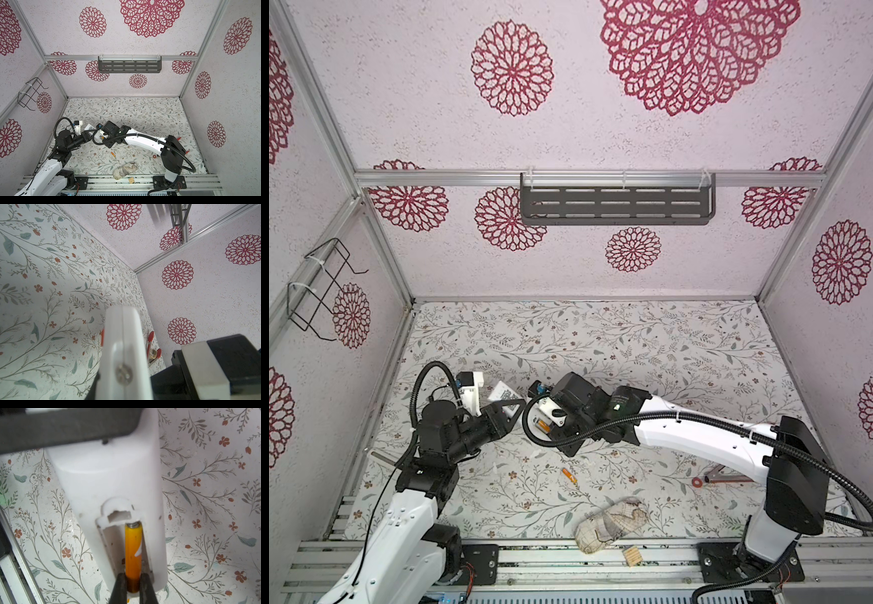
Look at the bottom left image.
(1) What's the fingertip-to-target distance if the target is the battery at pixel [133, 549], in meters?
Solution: about 0.03 m
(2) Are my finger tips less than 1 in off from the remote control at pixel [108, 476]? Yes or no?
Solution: no
